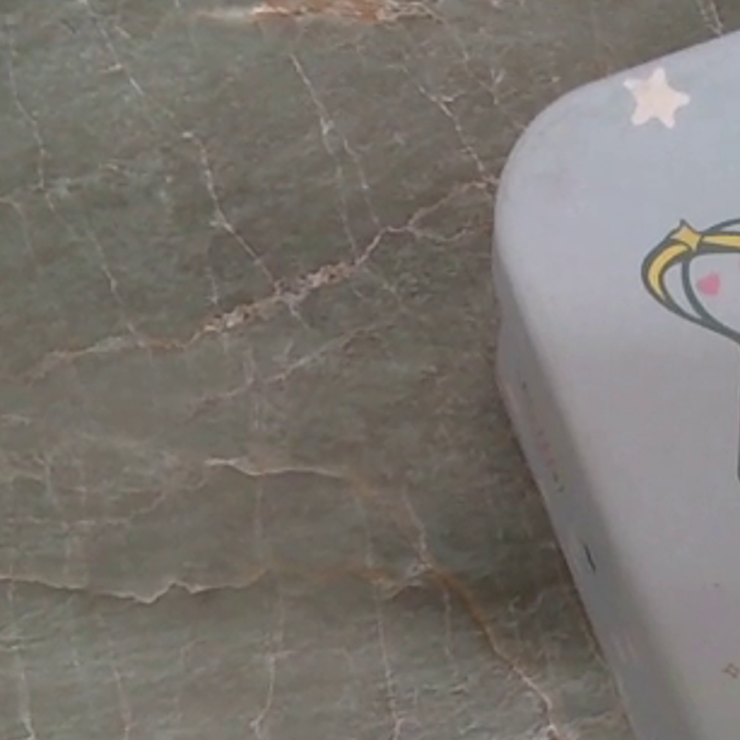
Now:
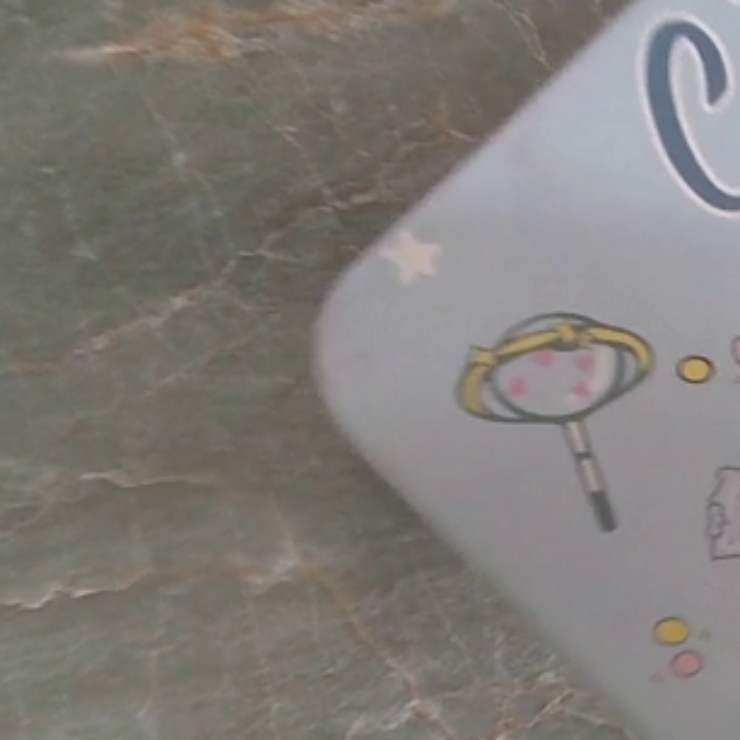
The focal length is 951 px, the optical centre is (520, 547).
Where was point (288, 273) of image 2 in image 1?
[435, 253]
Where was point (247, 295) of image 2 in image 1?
[391, 274]
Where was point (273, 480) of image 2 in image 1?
[409, 476]
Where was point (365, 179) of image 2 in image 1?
hidden
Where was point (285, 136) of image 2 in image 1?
[440, 106]
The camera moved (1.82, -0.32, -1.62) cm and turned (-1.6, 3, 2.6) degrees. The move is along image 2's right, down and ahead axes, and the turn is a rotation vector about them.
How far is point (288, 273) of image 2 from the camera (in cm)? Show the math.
Same point in image 1: (435, 253)
Lens distortion: small
Without the rotation = (435, 253) rotated by (1.6, -3, -2.6) degrees = (369, 227)
Parallax in x = 369 - 288 = 81 px
Pixels from centre = 369 - 520 = -151 px
Depth = (focal length * move right - pixels from centre * move ahead) / parallax = (951 * 1.82 - (-151) * (-1.62)) / 81 = (1730.82 - 244.62) / 81 = 1486.2 / 81 = 18.3 cm
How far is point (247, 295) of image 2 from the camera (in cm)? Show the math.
Same point in image 1: (391, 274)
Lens distortion: small
Without the rotation = (391, 274) rotated by (1.6, -3, -2.6) degrees = (325, 250)
Parallax in x = 325 - 247 = 78 px
Pixels from centre = 325 - 520 = -195 px
Depth = (focal length * move right - pixels from centre * move ahead) / parallax = (951 * 1.82 - (-195) * (-1.62)) / 78 = (1730.82 - 315.9) / 78 = 1414.92 / 78 = 18.1 cm
